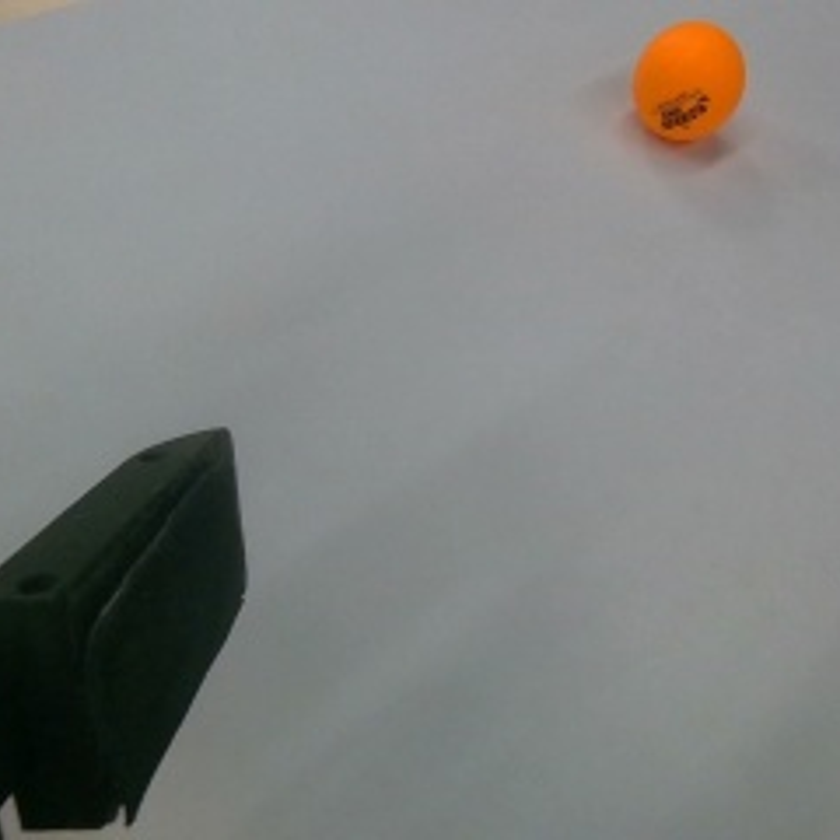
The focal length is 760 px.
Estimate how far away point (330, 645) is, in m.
0.178
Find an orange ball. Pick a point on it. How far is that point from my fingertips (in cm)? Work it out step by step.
Where the fingertips would meet: pixel (538, 470), depth ≈ 11.4 cm
Orange ball: pixel (691, 61), depth ≈ 26.0 cm
Forward = object depth - fingertip depth = 26.0 - 11.4 = 14.6 cm
Right of the fingertips ≈ 6.5 cm
Down from the fingertips ≈ -13.1 cm
Distance = √(forward² + right² + down²) = √(14.6² + 6.5² + (-13.1)²) = 20.7 cm
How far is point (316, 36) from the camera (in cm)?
30.0
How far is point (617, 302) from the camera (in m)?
0.244
